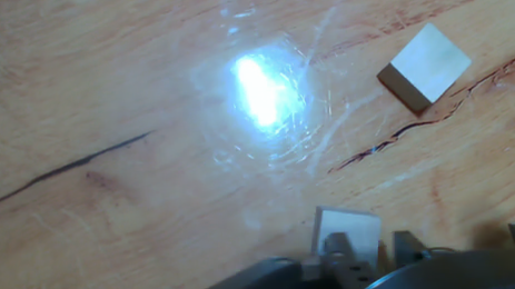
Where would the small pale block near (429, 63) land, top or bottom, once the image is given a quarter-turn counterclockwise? top
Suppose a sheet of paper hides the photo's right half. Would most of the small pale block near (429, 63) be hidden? yes
